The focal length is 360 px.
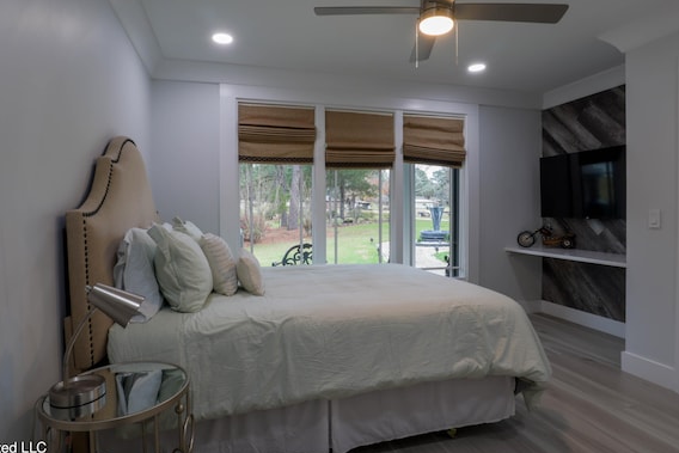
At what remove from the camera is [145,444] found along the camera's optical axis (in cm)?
136

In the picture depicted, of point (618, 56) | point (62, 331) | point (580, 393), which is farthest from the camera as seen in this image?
point (618, 56)

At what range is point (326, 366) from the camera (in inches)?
65.7

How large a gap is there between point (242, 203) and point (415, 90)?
215 centimetres

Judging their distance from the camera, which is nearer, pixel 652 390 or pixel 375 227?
pixel 652 390

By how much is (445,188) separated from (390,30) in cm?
203

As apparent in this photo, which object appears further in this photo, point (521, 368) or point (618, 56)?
point (618, 56)

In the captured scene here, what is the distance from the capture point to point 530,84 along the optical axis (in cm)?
394

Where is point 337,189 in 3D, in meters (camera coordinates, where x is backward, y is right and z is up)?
(-3.73, -0.02, 0.39)

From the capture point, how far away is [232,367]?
1.56m

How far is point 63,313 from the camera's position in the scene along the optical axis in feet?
4.71

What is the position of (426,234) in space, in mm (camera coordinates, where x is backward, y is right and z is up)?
(-4153, 972, -90)

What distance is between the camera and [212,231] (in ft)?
10.8

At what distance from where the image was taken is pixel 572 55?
10.5 ft

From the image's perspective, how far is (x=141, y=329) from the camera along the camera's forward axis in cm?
152

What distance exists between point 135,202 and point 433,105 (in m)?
3.11

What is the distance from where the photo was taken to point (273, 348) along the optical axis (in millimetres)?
1622

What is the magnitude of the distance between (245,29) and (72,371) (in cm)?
238

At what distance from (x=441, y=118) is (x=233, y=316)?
326 centimetres

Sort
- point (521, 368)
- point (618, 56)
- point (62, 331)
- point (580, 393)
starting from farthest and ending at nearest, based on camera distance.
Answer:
point (618, 56)
point (580, 393)
point (521, 368)
point (62, 331)

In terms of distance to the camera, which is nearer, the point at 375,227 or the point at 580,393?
the point at 580,393

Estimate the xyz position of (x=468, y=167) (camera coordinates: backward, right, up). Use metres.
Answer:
(-4.10, 1.43, 0.66)

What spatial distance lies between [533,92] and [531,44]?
144 cm
